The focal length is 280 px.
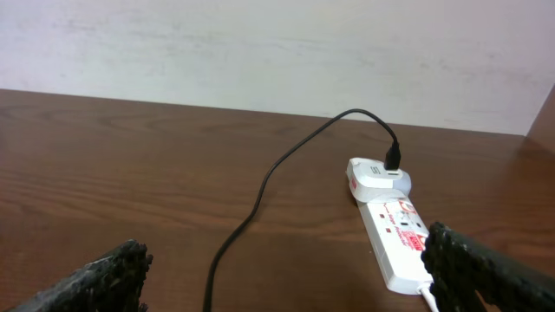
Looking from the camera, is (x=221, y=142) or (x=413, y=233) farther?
(x=221, y=142)

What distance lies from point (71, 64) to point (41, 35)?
7.0 centimetres

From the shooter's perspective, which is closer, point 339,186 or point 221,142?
point 339,186

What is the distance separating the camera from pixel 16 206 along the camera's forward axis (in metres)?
0.324

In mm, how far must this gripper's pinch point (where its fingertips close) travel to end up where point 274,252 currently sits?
216

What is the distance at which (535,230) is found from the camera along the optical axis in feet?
1.196

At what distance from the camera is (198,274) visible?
27.0 centimetres

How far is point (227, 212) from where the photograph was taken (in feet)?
1.134

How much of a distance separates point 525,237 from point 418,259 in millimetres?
192

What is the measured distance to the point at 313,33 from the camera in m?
0.542

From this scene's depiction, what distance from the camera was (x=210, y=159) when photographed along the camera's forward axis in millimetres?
444

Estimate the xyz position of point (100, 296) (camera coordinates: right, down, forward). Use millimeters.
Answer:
(-47, 38, 75)

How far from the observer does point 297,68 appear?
57.7 centimetres

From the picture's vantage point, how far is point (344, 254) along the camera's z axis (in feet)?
1.000

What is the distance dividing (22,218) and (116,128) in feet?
0.743

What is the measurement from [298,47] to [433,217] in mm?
385

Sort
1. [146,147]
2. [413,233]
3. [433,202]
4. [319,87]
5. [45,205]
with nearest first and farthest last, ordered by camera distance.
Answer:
[413,233] < [45,205] < [433,202] < [146,147] < [319,87]

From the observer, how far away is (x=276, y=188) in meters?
0.395

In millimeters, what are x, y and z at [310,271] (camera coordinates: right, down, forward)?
(35, 118, 283)

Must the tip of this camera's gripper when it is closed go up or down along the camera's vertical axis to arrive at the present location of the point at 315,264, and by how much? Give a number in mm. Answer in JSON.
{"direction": "down", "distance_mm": 79}

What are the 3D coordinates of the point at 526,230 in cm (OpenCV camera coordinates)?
(32.7, 9.9, 36.1)

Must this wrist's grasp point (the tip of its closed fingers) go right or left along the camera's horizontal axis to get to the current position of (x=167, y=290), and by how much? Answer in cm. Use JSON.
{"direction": "left", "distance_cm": 9.7}

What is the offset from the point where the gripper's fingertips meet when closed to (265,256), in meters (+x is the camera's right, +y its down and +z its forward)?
(-0.009, 0.071, 0.199)

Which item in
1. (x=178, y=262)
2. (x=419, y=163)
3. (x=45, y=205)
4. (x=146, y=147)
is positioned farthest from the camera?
(x=419, y=163)

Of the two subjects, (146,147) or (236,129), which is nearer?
(146,147)

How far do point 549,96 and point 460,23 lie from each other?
0.266 metres

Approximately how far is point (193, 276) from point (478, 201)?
1.318 ft
